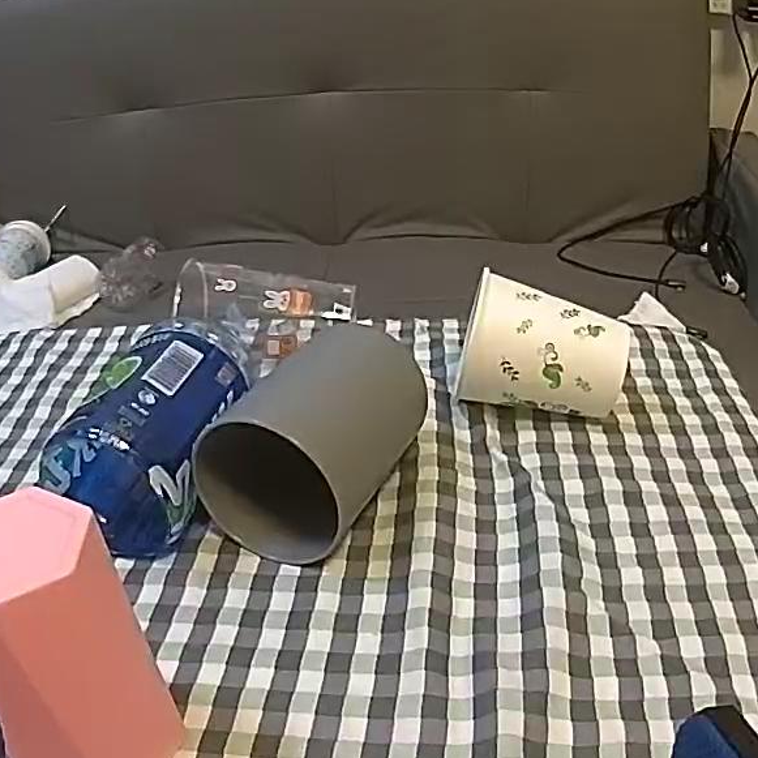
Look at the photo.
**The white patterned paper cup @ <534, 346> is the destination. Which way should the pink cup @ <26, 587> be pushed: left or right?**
Right.

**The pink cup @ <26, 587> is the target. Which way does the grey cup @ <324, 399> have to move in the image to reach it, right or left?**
Left.

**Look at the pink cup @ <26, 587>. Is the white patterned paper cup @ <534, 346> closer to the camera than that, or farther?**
Farther.

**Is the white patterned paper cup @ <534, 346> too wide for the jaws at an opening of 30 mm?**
Yes.

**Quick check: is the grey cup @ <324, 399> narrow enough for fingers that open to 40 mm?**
No.

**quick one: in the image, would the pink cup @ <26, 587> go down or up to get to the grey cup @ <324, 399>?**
Up.

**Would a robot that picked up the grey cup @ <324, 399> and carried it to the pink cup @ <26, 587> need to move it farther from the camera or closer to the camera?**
Closer.

